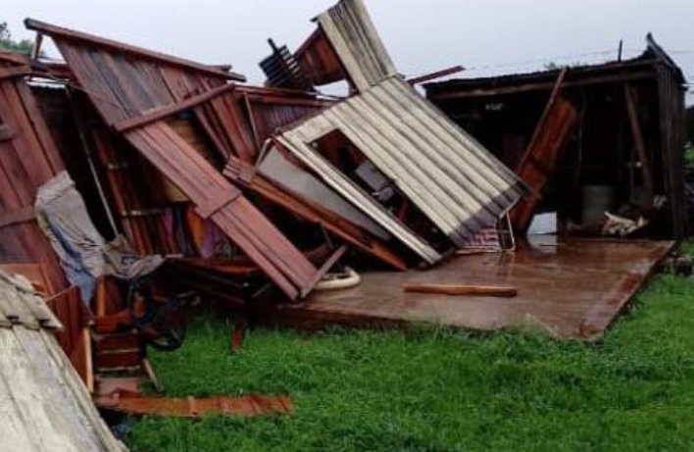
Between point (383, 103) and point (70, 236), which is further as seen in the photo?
point (383, 103)

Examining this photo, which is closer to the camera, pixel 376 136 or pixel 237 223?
pixel 237 223

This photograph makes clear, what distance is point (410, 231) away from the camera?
712 cm

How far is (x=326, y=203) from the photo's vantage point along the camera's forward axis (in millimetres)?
7043

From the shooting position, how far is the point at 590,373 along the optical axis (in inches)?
172

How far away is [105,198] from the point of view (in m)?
6.96

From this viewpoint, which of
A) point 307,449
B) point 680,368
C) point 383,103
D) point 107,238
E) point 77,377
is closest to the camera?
point 77,377

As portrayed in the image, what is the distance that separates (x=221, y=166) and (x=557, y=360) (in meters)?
4.09

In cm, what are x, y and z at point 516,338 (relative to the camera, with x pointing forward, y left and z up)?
(486, -110, -73)

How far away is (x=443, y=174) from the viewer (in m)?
7.89

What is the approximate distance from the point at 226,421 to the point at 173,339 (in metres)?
0.85

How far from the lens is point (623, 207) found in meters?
9.98

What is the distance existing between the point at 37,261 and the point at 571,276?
442 cm

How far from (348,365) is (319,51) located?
17.2 ft

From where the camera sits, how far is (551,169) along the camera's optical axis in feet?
30.8

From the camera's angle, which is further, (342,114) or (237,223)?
(342,114)

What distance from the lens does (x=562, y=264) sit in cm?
720

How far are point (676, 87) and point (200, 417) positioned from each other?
8391 millimetres

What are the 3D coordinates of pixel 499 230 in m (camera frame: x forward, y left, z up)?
(8.06, -1.65, -0.05)

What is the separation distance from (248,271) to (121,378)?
1572 mm

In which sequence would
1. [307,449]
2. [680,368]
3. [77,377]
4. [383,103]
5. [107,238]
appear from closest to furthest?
[77,377], [307,449], [680,368], [107,238], [383,103]

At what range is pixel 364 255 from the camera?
7141mm

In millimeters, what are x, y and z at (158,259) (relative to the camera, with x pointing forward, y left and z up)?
(5754, 1454, -257)
